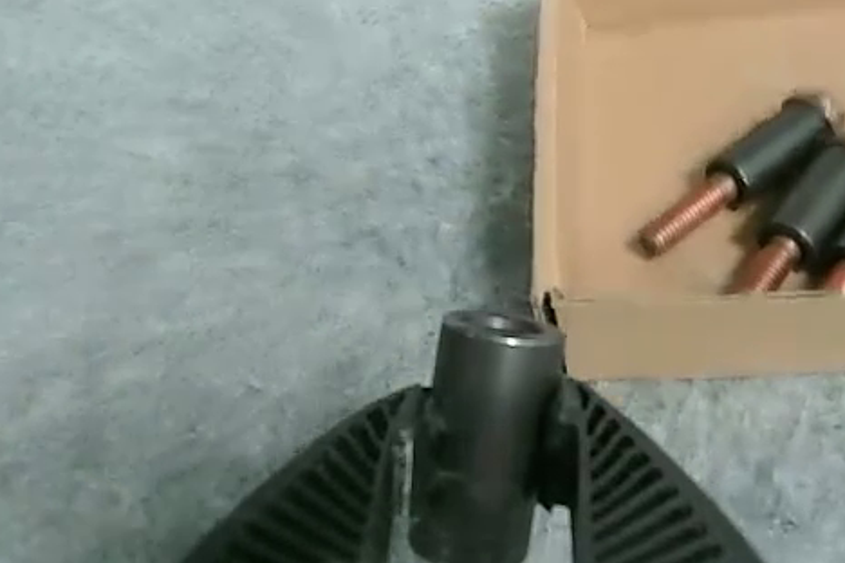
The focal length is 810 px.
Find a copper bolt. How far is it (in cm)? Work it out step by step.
Pixel: (717, 192)
Opposite edges: (641, 249), (732, 181)
Apparent size = sqrt((732 - 641)**2 + (249 - 181)**2) = 114 px
Real size ~ 3.3 cm
Depth = focal length * real size / apparent size = 810 * 3.3 / 114 = 23.4 cm
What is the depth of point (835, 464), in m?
0.19
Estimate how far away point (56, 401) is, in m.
0.23
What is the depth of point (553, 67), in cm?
23.2
